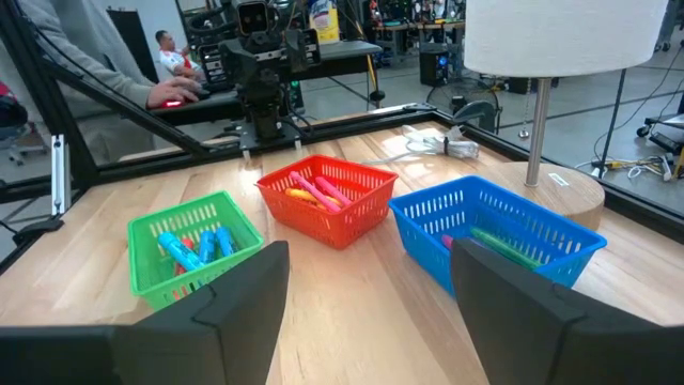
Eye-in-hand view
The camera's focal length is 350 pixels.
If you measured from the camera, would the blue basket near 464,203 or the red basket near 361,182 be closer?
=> the blue basket
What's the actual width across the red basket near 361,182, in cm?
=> ~17.0 centimetres
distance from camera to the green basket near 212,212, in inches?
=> ~16.9 inches
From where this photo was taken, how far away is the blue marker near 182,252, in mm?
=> ~365 millimetres
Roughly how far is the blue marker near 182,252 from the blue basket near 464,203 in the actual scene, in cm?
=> ~31.1 centimetres
